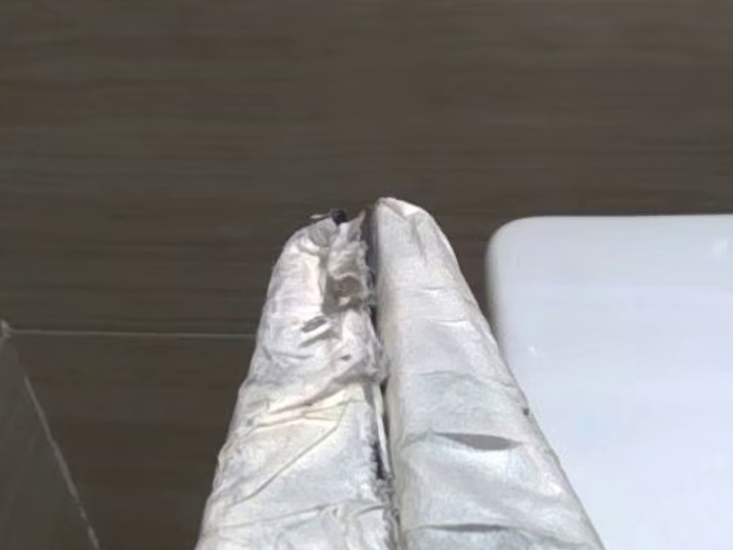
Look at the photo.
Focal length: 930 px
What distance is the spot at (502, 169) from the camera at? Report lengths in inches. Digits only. 19.1
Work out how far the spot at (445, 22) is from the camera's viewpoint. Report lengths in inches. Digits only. 17.2
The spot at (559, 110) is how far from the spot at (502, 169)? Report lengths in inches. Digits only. 1.6
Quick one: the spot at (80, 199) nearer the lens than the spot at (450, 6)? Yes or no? no
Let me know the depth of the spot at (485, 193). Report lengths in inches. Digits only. 19.5
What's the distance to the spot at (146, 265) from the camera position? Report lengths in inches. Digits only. 20.9
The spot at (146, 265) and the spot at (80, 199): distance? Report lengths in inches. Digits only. 2.2
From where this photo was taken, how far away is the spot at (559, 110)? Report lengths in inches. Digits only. 18.3
